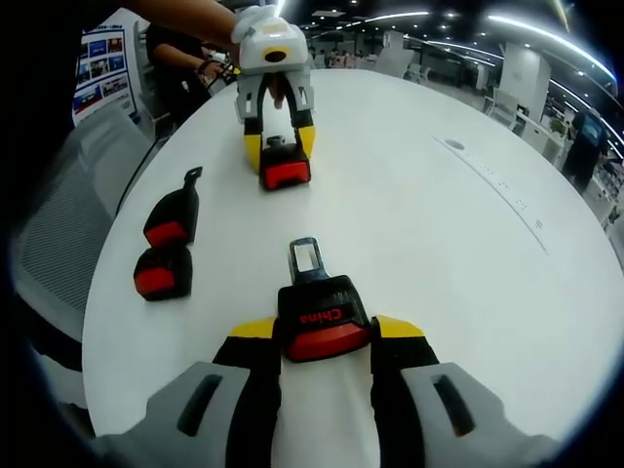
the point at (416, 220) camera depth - 19.6 cm.
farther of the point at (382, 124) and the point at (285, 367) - The point at (382, 124).
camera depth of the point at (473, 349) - 10.5 cm.
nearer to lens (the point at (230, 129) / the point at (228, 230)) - The point at (228, 230).
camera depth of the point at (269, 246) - 17.7 cm.
